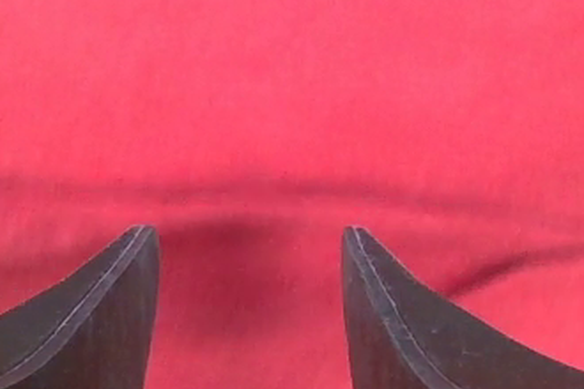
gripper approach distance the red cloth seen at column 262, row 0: 0.08 metres
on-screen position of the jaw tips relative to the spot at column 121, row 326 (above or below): above
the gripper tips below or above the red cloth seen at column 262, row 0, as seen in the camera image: below
